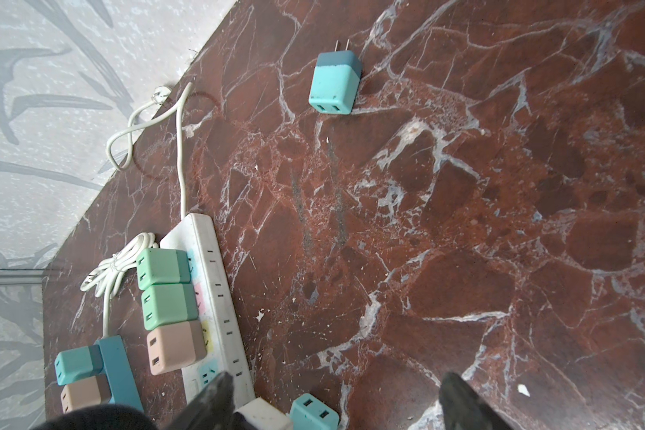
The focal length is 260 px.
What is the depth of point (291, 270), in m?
0.282
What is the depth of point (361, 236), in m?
0.246
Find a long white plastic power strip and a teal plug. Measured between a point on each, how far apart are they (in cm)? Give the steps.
Long white plastic power strip: pixel (191, 236), depth ≈ 32.6 cm
Teal plug: pixel (336, 76), depth ≈ 24.4 cm
Offset in the image plane ≈ 22.7 cm
Depth offset = 32.6 − 24.4 = 8.2 cm
Total distance = √(offset in the image plane² + depth offset²) = √(22.7² + 8.2²) = 24.1 cm
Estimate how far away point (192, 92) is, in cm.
41.4
